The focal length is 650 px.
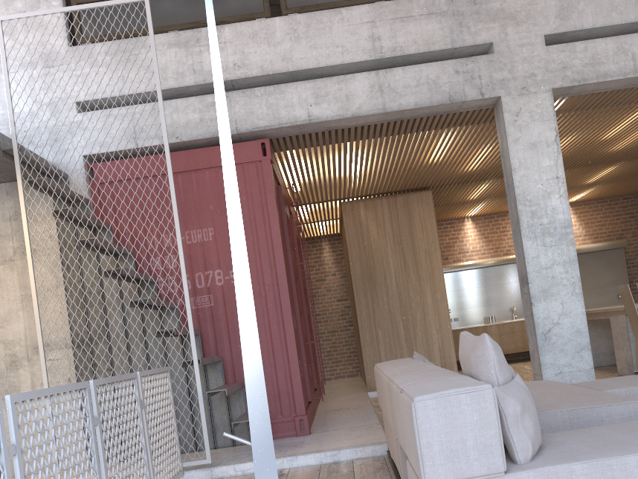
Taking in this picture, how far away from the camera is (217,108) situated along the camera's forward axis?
2915 mm

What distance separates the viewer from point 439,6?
22.9ft

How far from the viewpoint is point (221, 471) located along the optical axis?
5387 millimetres

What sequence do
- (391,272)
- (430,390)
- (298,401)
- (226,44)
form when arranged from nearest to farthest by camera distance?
(430,390), (298,401), (226,44), (391,272)

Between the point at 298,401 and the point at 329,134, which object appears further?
the point at 329,134

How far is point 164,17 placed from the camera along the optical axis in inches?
283

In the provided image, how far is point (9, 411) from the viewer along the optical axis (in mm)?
2864

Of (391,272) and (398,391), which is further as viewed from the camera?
(391,272)

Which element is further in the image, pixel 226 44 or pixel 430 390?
pixel 226 44

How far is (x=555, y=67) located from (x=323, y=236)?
810 centimetres

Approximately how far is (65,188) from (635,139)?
7.67 meters

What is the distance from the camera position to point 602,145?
377 inches

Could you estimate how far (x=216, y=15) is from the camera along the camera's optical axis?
717 centimetres

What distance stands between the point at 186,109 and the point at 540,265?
12.9ft

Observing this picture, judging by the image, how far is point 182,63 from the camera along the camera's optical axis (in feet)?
23.0

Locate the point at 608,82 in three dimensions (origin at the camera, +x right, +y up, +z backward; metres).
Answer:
(2.99, 1.60, -6.89)

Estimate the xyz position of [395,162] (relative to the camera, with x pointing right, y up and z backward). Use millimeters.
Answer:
(1044, 1028, -8990)

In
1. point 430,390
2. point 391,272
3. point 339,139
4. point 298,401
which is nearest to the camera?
point 430,390

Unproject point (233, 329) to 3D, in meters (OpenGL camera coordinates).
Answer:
(-0.89, -0.93, -6.70)

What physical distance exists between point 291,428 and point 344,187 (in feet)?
14.6

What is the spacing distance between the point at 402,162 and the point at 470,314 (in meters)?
5.97

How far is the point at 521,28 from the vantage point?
692 centimetres

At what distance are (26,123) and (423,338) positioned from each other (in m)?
6.39
